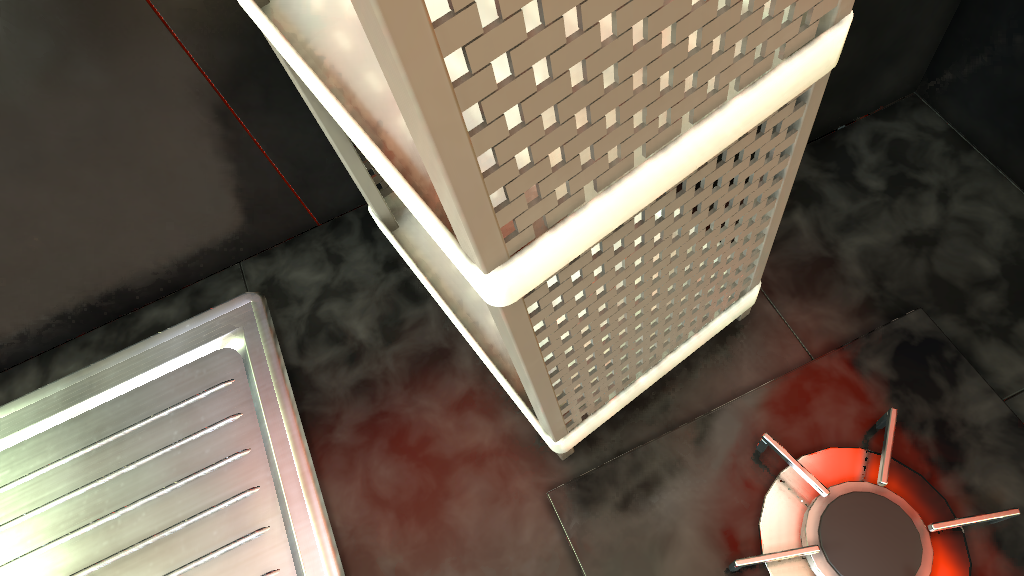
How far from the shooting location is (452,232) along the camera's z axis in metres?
0.390

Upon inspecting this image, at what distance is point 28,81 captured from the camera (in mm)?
573

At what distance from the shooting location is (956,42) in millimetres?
719

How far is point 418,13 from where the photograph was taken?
202 mm

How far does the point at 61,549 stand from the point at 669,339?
2.211ft

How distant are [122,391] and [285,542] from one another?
290mm

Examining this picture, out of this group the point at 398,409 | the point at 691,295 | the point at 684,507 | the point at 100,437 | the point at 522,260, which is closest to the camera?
the point at 522,260

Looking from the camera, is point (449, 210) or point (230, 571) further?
point (230, 571)

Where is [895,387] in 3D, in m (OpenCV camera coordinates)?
(0.366, 0.095, 0.643)

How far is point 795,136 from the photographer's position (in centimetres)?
45.0

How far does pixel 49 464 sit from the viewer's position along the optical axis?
30.14 inches

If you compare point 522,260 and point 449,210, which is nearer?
point 449,210

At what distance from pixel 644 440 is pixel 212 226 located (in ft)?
1.788

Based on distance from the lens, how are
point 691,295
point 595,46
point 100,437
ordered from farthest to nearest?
1. point 100,437
2. point 691,295
3. point 595,46

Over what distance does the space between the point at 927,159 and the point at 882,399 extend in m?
0.303

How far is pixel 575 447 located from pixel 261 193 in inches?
17.97

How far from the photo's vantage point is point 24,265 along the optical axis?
723 mm

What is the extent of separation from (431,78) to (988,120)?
74.6 centimetres

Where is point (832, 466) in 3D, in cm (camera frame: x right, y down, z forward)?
(29.3, 16.3, 61.5)

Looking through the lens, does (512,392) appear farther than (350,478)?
No

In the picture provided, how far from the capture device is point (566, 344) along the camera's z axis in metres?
0.463

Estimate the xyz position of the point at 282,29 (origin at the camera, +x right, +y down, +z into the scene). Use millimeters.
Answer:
(-170, -192, 499)

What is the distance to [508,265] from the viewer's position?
0.333 metres
